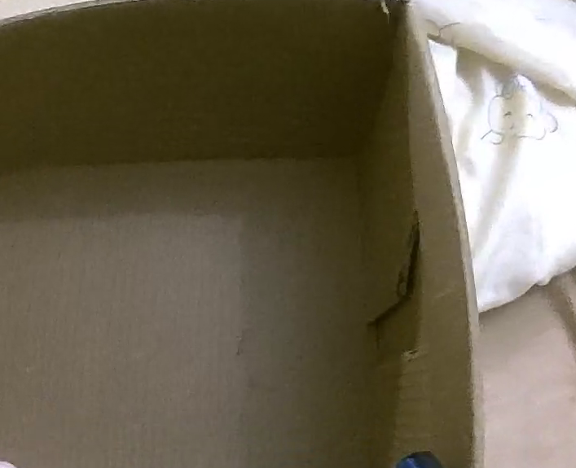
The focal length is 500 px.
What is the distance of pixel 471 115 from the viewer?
25.2cm

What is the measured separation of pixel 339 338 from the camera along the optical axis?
204 millimetres

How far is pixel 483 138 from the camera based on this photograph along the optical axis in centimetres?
24.6

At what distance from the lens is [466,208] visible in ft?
0.763

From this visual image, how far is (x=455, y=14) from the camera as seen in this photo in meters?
0.259

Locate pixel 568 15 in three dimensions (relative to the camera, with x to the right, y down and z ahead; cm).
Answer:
(18.9, -14.8, 27.1)

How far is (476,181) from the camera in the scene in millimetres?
238

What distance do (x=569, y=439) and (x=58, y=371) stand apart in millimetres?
232

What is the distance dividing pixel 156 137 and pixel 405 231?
11.5 cm

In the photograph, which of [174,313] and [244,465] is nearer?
[244,465]

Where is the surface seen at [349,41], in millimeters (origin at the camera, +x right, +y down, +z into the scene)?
(22, -64, 158)

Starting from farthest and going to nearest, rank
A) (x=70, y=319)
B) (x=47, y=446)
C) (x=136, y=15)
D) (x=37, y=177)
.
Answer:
(x=37, y=177)
(x=70, y=319)
(x=47, y=446)
(x=136, y=15)

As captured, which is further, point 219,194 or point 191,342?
point 219,194

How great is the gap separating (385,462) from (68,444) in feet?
0.424

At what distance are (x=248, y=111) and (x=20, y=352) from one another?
0.475 feet

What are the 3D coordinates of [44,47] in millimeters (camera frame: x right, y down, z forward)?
(-78, -67, 148)

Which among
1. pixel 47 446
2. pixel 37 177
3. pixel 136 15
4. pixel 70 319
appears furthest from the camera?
pixel 37 177

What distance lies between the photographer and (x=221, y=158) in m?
0.231

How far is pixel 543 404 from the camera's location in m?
0.198

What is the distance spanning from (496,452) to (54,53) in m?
0.230

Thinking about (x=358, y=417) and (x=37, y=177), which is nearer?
(x=358, y=417)

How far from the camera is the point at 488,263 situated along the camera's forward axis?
21.0cm

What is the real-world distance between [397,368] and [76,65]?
0.152 meters
